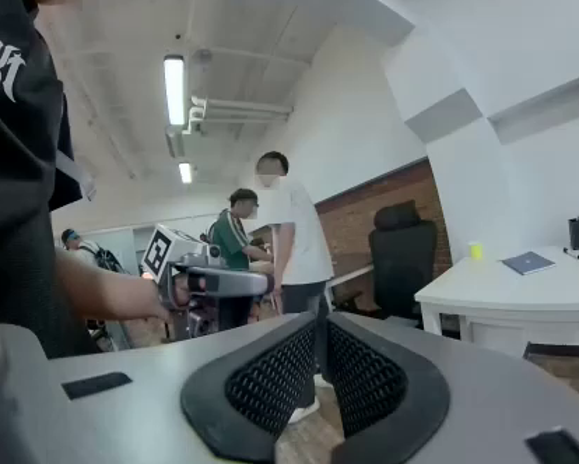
Q1. Depth of pixel column 155, row 210 from the viewer (cm)? Digits only.
A1. 467.0

Q2. If I'm looking through this camera, how far away is pixel column 376, row 235 (cm)? Digits only.
A2. 137.5

Q3. What's the depth of pixel column 495, row 101 in this frame (cm)? Digits only.
A3. 61.5

Q4. what depth is pixel column 337, row 13 at
(Unit: cm) Digits only.
A4. 72.3

